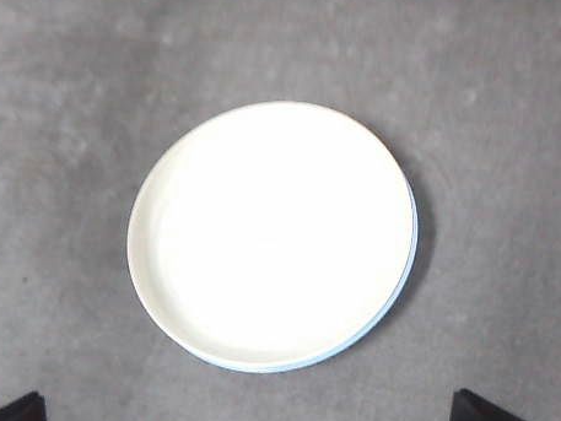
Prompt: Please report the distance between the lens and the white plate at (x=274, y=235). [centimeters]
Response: about 42 centimeters

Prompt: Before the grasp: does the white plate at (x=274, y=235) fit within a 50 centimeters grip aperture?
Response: yep

